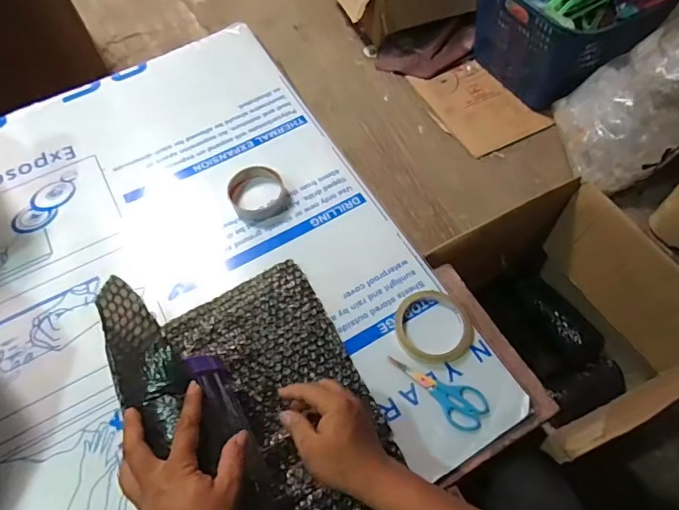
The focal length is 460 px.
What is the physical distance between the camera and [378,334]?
573mm

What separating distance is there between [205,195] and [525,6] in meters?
0.967

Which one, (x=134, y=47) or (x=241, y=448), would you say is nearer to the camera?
(x=241, y=448)

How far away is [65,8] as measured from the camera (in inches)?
48.99

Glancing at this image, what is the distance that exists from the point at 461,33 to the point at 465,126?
0.348 meters

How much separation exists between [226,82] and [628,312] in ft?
2.564

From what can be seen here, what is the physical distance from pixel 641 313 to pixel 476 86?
89.8 cm

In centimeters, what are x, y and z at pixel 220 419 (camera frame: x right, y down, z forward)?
(-11.5, 16.0, 45.3)

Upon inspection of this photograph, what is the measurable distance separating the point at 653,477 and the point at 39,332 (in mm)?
1124

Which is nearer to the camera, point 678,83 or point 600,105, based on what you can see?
point 678,83

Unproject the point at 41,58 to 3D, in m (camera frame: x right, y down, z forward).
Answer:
(-0.802, -0.530, 1.269)

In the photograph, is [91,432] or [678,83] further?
[678,83]

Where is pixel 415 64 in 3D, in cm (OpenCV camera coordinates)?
(24.3, -60.6, 145.0)

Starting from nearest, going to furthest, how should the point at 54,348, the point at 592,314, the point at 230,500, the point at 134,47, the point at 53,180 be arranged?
1. the point at 230,500
2. the point at 54,348
3. the point at 53,180
4. the point at 592,314
5. the point at 134,47

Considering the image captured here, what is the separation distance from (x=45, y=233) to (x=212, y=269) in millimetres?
250

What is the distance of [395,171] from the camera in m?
1.281

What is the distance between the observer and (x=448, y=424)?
0.513 meters

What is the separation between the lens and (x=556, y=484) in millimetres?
498

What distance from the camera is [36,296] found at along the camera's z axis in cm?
62.4

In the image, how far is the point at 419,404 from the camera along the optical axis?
526mm

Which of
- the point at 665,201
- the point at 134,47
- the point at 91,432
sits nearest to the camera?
the point at 91,432

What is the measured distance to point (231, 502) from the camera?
1.253ft

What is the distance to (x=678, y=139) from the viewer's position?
40.84 inches
